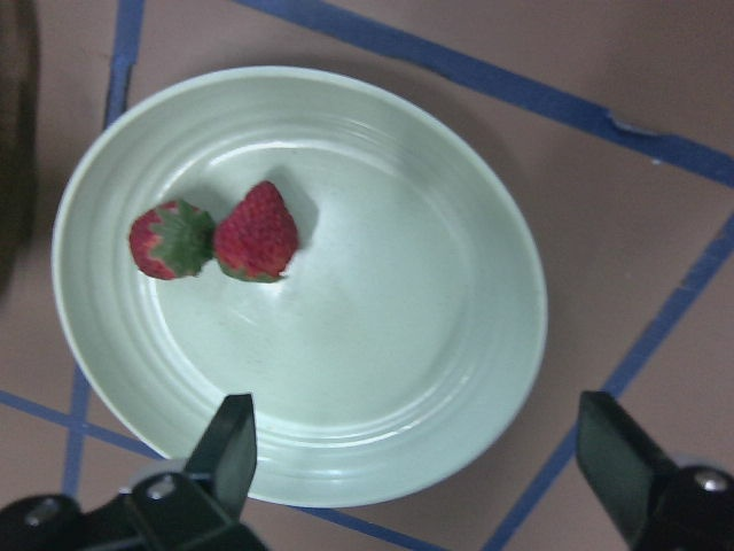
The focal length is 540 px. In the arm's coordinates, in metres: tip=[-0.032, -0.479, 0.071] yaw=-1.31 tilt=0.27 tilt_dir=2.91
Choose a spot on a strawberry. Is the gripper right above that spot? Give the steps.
Strawberry: at (256, 240)
Going straight down, the gripper lands at: (428, 296)
Gap right in the picture ≈ -0.061 m
Gap up in the picture ≈ 0.032 m
Picture right, in the arm's axes = (cos(yaw), sin(yaw)) = (cos(-1.31), sin(-1.31)) = (0.258, -0.966)
Picture up, in the arm's axes = (-sin(yaw), cos(yaw)) = (0.966, 0.258)
Move = gap right × picture right + gap up × picture up = -0.061 × (0.258, -0.966) + 0.032 × (0.966, 0.258) = (0.015, 0.067) m
Target = tip + move = (-0.032, -0.479) + (0.015, 0.067) = (-0.017, -0.412) m
Distance to move = √(0.015² + 0.067²) = 0.069 m
Lined up (within 0.02 m)? 0.069 ≥ 0.02, so no
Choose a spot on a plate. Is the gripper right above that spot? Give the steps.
Plate: at (385, 361)
Going straight down, the gripper lands at: (428, 296)
Gap right in the picture ≈ -0.018 m
Gap up in the picture ≈ -0.034 m
Picture right, in the arm's axes = (cos(yaw), sin(yaw)) = (cos(-1.31), sin(-1.31)) = (0.258, -0.966)
Picture up, in the arm's axes = (-sin(yaw), cos(yaw)) = (0.966, 0.258)
Move = gap right × picture right + gap up × picture up = -0.018 × (0.258, -0.966) + (-0.034) × (0.966, 0.258) = (-0.037, 0.009) m
Target = tip + move = (-0.032, -0.479) + (-0.037, 0.009) = (-0.069, -0.470) m
Distance to move = √((-0.037)² + 0.009²) = 0.038 m
Lined up (within 0.02 m)? 0.038 ≥ 0.02, so no
